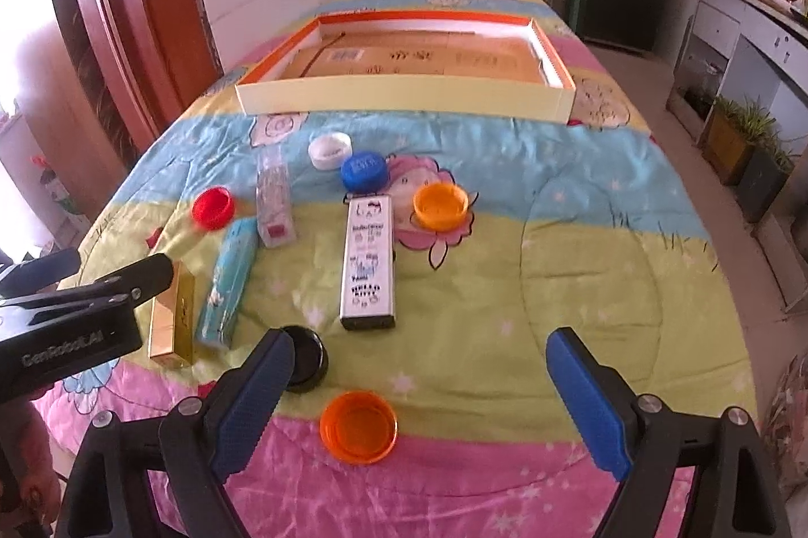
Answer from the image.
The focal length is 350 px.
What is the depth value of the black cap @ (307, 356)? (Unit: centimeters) Approximately 14.3 cm.
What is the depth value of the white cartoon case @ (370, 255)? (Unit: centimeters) Approximately 17.4 cm.
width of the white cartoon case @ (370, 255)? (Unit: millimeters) I'd say 25 mm.
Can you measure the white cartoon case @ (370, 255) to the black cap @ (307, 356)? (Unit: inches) Looks like 2.3 in.
